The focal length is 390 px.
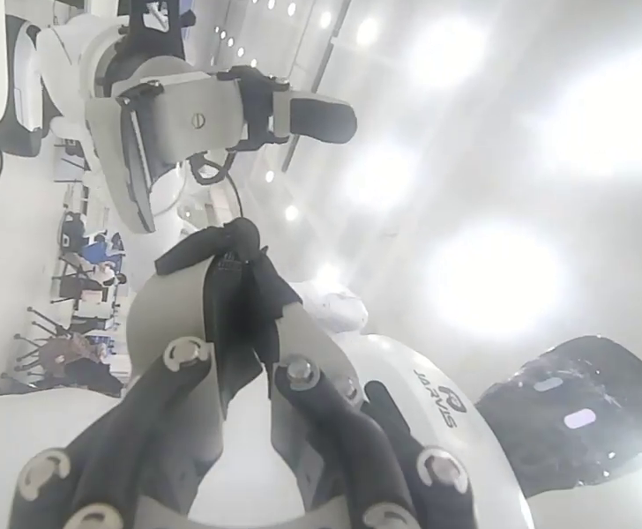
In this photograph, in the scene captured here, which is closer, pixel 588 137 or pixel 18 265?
pixel 18 265

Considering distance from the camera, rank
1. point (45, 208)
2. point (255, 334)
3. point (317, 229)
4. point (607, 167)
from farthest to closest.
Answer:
point (317, 229), point (607, 167), point (45, 208), point (255, 334)

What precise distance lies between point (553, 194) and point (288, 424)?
16.882 feet

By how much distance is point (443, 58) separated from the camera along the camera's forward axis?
17.323 ft

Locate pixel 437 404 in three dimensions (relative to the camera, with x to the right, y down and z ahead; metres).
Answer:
(0.115, 0.147, 0.437)

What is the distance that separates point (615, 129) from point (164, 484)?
5.26m

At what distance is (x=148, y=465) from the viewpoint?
0.07 m

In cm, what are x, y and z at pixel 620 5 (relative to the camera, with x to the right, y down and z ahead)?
(275.2, -245.1, 436.9)

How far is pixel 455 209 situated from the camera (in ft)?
16.90

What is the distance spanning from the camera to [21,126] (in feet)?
6.26

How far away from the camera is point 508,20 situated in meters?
4.89

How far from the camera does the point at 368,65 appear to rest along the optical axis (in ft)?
19.59

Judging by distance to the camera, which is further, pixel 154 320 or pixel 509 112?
pixel 509 112

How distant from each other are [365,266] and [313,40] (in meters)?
3.75

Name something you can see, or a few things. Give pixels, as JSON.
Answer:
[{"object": "zip tie", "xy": [213, 181]}]

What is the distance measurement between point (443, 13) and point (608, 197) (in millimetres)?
2924

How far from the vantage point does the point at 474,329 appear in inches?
196.87

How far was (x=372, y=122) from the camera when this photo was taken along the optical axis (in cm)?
587.9
